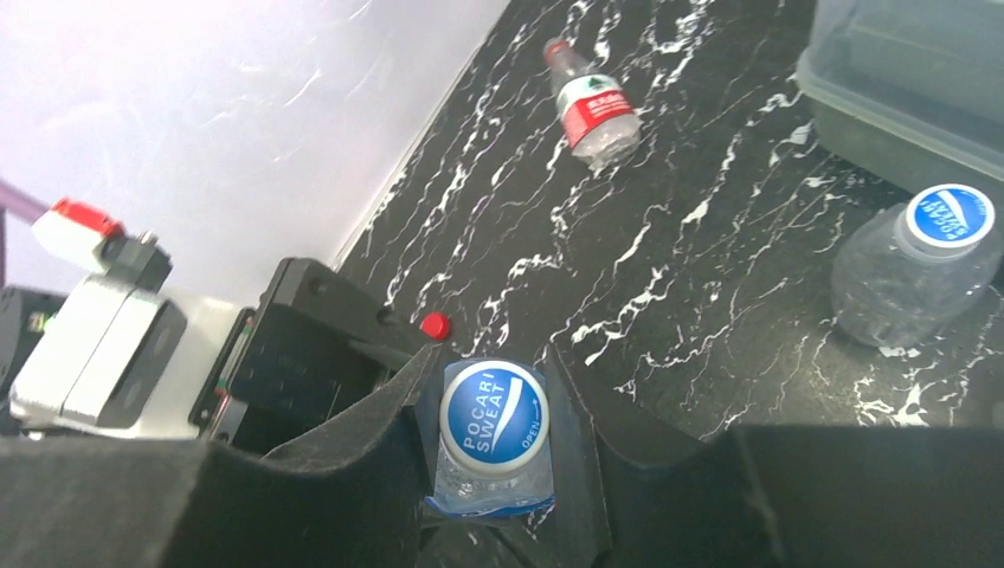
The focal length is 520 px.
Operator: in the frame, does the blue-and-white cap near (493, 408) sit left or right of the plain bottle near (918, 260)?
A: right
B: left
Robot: B
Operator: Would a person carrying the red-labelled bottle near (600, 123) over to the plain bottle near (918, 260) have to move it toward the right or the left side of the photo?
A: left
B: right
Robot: B
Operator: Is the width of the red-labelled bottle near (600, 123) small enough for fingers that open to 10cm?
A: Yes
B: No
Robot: A
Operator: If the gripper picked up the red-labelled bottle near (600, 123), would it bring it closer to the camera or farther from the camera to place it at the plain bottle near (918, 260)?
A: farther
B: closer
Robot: B
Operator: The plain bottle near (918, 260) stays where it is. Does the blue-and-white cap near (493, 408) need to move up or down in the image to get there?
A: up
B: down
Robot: A
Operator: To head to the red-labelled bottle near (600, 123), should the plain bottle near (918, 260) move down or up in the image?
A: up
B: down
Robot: A
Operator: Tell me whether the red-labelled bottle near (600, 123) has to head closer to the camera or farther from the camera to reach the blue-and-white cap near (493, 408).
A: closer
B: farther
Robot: A
